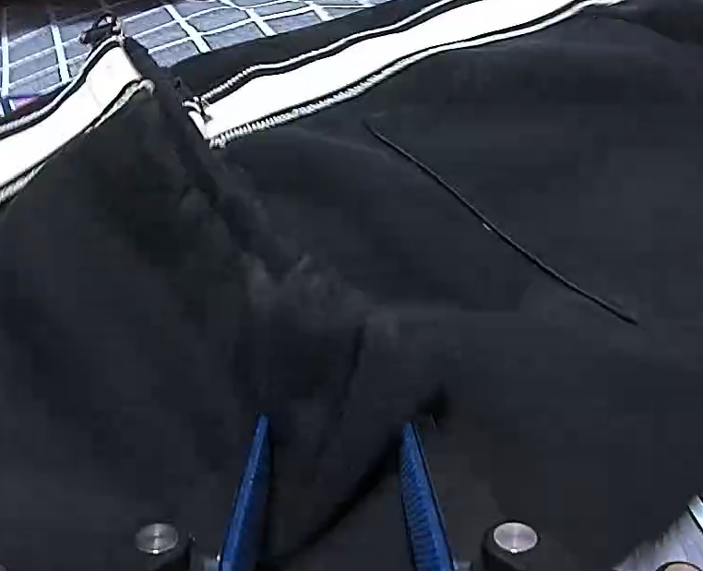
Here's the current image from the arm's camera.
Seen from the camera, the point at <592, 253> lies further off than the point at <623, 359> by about thirty-four millimetres.
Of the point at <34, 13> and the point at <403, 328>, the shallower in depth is the point at <403, 328>.
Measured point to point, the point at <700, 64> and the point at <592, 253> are one hundred sixty-five millimetres apart.
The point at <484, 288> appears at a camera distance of one hundred eighty-five millimetres.
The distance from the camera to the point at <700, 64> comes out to two hundred fifty-four millimetres.
